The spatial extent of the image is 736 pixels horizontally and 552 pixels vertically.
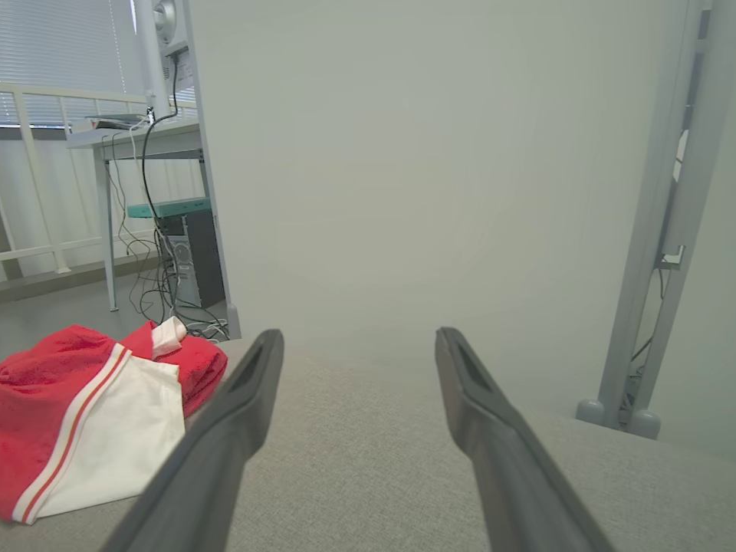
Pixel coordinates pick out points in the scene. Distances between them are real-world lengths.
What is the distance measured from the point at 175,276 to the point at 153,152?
679 millimetres

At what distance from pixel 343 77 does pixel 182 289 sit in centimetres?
132.3

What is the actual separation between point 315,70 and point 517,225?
47.4 cm

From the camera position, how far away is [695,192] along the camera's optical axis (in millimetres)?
475

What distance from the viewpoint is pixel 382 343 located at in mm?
806

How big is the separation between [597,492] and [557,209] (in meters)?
0.392

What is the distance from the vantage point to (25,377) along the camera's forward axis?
30.8 cm

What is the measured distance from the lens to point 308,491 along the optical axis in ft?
0.908

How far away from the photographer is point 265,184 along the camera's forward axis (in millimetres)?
871

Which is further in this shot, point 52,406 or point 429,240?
point 429,240

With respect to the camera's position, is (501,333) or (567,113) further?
(501,333)

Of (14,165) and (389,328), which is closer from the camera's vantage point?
(389,328)

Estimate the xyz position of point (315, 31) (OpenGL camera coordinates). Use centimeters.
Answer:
(-9.9, 45.7, -69.6)

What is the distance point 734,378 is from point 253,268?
93.2cm

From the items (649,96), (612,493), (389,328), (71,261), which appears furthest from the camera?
(71,261)

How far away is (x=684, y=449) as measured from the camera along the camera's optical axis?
0.339 metres

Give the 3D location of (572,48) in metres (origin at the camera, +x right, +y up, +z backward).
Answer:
(0.270, 0.301, -0.501)

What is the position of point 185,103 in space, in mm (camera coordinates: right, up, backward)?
(-563, 532, -1127)

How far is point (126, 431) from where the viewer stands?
12.00 inches

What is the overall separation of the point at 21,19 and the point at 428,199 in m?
2.347

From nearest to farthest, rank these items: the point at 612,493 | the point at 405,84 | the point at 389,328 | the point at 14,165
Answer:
the point at 612,493
the point at 405,84
the point at 389,328
the point at 14,165

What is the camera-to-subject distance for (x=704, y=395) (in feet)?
1.705

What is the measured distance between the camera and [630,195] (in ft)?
1.670
